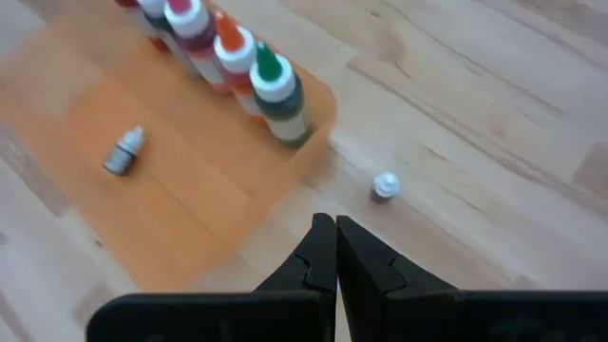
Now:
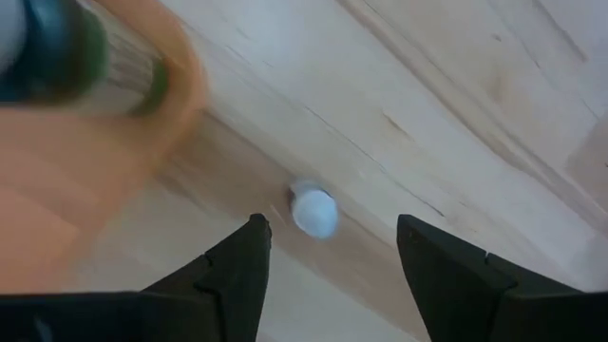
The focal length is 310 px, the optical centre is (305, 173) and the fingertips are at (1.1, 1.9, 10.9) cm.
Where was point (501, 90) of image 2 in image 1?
[503, 132]
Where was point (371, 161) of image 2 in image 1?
[423, 175]
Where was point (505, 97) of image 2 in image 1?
[508, 136]
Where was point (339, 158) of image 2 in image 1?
[402, 172]
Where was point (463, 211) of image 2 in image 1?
[494, 208]
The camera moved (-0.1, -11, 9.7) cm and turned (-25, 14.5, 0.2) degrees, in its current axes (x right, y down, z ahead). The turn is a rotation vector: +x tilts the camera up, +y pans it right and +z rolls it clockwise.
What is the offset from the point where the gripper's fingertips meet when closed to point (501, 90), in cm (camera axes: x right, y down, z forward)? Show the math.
Same point in image 1: (503, 132)
Lens distortion: small
Without the rotation = (503, 132) rotated by (25, -14.5, -0.2) degrees = (427, -10)
Shift in y = -10 - 90 = -100 px
Pixels from centre = -10 - 173 = -183 px
Depth = (focal length * move down - pixels from centre * move ahead) / shift = (310 * (-11) - (-183) * 9.7) / (-100) = (-3410 - (-1775.1)) / (-100) = -1634.9 / (-100) = 16.3 cm
Right of the camera = (x - centre x) * depth / focal length = (501 - 305) * 16.3 / 310 = 10.3 cm
Down from the camera = (y - centre y) * depth / focal length = (90 - 173) * 16.3 / 310 = -4.4 cm
Offset = (right, down, depth) - fingertips = (10.3, -4.4, 16.3) - (1.1, 1.9, 10.9) = (9.2, -6.3, 5.4) cm
Would the fingertips close on that exact spot? no
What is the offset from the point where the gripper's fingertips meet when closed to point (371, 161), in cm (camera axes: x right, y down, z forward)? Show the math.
Same point in image 1: (423, 175)
Lens distortion: small
Without the rotation = (423, 175) rotated by (25, -14.5, -0.2) degrees = (345, 34)
Shift in y = 34 - 161 = -127 px
Pixels from centre = 34 - 173 = -139 px
Depth = (focal length * move down - pixels from centre * move ahead) / shift = (310 * (-11) - (-139) * 9.7) / (-127) = (-3410 - (-1348.3)) / (-127) = -2061.7 / (-127) = 16.2 cm
Right of the camera = (x - centre x) * depth / focal length = (371 - 305) * 16.2 / 310 = 3.4 cm
Down from the camera = (y - centre y) * depth / focal length = (161 - 173) * 16.2 / 310 = -0.6 cm
Offset = (right, down, depth) - fingertips = (3.4, -0.6, 16.2) - (1.1, 1.9, 10.9) = (2.3, -2.5, 5.3) cm
Would the fingertips close on that exact spot? no
